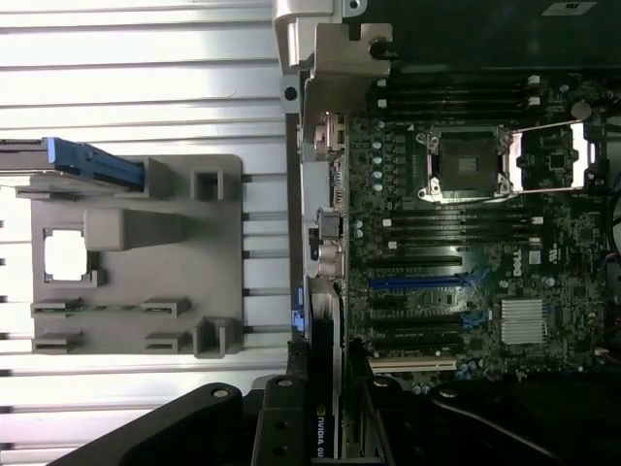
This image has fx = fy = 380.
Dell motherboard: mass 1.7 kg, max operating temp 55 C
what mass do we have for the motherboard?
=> The motherboard's mass is listed as 1.7 kg.
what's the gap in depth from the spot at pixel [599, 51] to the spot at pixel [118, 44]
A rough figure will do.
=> 52 mm.
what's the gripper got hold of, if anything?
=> a graphics card marked NVIDIA
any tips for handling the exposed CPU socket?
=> don't touch the contacts, keep debris out
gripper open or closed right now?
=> It's closed on something between its fingers.
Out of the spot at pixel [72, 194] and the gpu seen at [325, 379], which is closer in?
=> The gpu seen at [325, 379].
